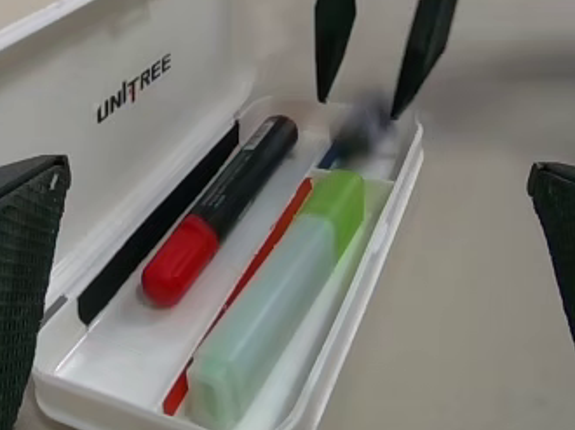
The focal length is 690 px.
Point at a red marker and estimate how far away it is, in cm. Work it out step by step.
Pixel: (222, 209)
Endpoints: (200, 196), (236, 224)
Apparent span = sqrt((236 - 200)**2 + (224 - 196)**2) = 46 px
Real span ~ 1.8 cm
Depth = focal length * real span / apparent span = 690 * 1.8 / 46 = 27.0 cm
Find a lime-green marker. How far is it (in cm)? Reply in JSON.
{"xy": [288, 284], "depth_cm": 22.2}
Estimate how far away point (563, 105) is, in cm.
35.6
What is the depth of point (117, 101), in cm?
24.8
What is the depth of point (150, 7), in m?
0.26
